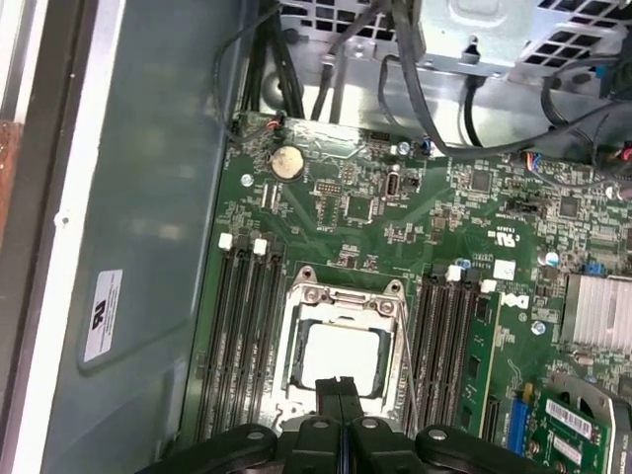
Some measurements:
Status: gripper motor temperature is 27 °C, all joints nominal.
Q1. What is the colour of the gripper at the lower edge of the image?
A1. The gripper is black.

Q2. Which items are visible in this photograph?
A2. The photograph shows a circuit board with a processor socket, memory slots, a memory module, a coin cell battery, a heat sink, cables, and a black gripper.

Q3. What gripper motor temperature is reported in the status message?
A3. The reported gripper motor temperature is 27 °C.

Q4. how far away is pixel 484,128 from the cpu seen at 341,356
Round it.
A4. 18 centimeters

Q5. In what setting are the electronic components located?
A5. Inside an open metal computer chassis

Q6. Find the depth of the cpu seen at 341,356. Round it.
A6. 23 centimeters

